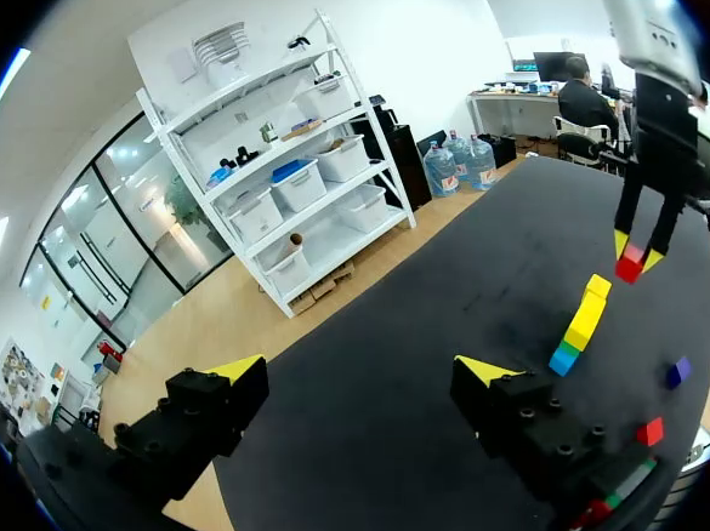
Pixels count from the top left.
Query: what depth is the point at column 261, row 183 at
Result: 155.2cm
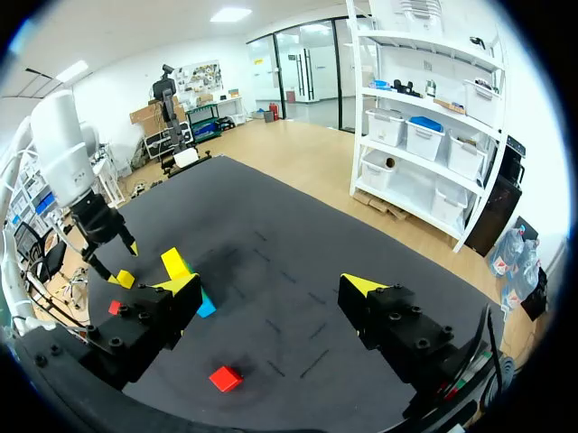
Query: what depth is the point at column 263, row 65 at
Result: 338.0cm
